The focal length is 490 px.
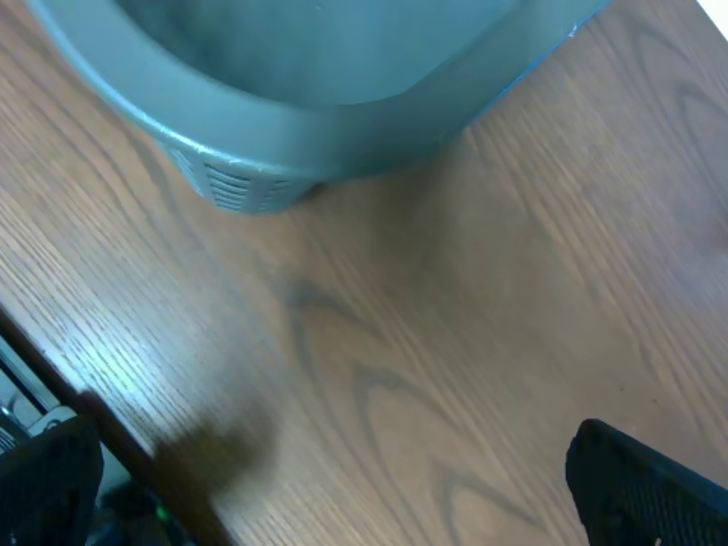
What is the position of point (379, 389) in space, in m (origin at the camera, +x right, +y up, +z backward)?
(0.012, -0.096, -0.410)

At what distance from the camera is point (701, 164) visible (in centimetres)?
53.9

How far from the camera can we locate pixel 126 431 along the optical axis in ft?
1.15

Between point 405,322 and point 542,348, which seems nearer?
point 405,322

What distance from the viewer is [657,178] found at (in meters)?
0.52

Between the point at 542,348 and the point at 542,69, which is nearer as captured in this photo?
the point at 542,348

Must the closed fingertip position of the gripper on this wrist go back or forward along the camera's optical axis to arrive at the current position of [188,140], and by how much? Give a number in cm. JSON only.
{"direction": "forward", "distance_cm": 3.5}

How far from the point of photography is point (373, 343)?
413 mm

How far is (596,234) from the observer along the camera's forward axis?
49.0 centimetres

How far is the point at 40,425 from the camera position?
31.8 centimetres

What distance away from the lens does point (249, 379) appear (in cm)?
38.1

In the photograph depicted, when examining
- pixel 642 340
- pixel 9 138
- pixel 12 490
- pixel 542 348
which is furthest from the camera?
pixel 642 340

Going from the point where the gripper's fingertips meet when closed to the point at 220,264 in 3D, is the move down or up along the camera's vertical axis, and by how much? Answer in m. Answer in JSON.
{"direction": "up", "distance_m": 0.040}

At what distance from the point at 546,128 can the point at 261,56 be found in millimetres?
287

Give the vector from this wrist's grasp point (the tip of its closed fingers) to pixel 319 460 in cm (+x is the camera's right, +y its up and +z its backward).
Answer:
(-2.9, -11.5, -29.4)

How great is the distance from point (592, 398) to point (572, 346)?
5.0 centimetres

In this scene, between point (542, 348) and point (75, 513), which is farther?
point (542, 348)

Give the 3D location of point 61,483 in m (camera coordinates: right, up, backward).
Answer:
(-0.053, -0.037, -0.082)

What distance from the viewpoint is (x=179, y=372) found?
36.7cm

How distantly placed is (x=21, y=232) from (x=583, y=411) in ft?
1.62

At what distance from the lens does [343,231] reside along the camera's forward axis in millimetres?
417

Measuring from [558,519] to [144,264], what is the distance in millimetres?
412

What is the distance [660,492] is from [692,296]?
0.53 m

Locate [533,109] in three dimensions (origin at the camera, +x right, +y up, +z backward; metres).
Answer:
(0.163, 0.158, -0.488)

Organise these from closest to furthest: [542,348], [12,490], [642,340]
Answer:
[12,490]
[542,348]
[642,340]

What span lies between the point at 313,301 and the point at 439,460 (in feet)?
0.56

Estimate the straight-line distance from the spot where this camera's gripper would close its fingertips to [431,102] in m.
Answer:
0.11
